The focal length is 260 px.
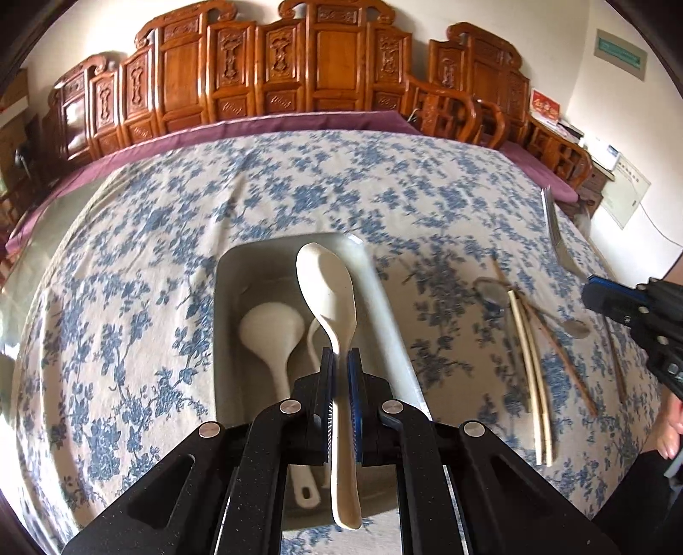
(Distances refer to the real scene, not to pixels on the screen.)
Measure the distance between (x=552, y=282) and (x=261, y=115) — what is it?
1.197 metres

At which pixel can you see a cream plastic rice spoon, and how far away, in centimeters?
(329, 290), 12.5 centimeters

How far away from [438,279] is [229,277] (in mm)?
210

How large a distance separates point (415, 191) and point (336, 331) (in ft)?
1.098

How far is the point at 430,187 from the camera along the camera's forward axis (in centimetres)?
39.2

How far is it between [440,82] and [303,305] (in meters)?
1.354

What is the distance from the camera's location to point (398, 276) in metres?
0.271

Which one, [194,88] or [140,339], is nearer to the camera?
[140,339]

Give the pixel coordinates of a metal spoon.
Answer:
[576, 328]

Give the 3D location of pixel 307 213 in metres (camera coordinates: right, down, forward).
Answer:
(-0.042, -0.098, 0.322)

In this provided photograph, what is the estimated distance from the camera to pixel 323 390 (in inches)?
3.53

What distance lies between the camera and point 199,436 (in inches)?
2.42

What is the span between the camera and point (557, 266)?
1.033 feet

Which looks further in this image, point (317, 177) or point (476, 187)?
point (476, 187)

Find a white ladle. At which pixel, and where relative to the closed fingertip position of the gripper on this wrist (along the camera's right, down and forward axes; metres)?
[267,333], offset (-0.055, -0.002, 0.061)

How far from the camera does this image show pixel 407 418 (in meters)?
0.073

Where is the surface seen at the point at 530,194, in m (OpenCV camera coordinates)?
(0.434, -0.220, 0.456)

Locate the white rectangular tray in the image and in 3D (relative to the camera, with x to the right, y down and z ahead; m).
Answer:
(226, 273), at (-0.093, -0.014, 0.199)

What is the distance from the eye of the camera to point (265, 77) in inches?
32.20

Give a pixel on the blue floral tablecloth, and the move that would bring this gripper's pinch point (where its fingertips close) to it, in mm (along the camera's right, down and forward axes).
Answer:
(150, 256), offset (-237, -77, 131)

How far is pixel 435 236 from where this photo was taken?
0.316m

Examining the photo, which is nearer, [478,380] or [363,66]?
[478,380]
